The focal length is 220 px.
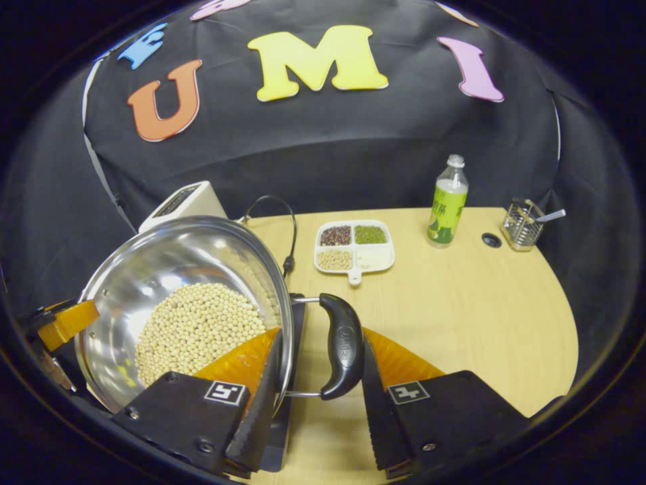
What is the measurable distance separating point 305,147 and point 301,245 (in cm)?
32.5

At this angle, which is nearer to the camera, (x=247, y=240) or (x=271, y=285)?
(x=271, y=285)

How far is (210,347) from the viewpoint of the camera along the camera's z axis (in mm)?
171

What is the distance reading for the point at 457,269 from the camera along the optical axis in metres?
0.370

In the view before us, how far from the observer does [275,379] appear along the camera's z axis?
0.091 m

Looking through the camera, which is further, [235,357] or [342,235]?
[342,235]

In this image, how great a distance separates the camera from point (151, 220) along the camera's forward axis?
14.43 inches

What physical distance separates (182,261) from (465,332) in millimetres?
427

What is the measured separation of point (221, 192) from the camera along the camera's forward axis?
66.5 cm

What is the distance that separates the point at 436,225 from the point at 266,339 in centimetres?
40.2

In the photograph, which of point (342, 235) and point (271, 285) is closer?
point (271, 285)

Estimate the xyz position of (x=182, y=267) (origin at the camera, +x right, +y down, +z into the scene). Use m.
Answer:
(-0.175, 0.035, 0.227)

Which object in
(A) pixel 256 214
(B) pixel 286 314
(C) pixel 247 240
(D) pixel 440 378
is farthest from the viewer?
(A) pixel 256 214

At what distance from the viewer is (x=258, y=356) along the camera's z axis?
4.08 inches

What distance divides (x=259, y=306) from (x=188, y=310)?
9.3cm

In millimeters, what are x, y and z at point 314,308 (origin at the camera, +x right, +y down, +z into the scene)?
(-14, 126, 350)

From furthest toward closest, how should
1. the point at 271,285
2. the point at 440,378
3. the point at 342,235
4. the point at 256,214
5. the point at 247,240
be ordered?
the point at 256,214, the point at 342,235, the point at 247,240, the point at 271,285, the point at 440,378

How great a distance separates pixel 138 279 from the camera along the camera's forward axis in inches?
8.01

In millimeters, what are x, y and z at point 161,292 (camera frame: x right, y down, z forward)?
(-209, 73, 217)

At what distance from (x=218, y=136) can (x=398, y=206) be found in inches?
24.77

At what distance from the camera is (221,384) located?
0.213 ft

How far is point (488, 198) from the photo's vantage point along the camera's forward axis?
61.6cm

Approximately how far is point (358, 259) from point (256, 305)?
25.4cm
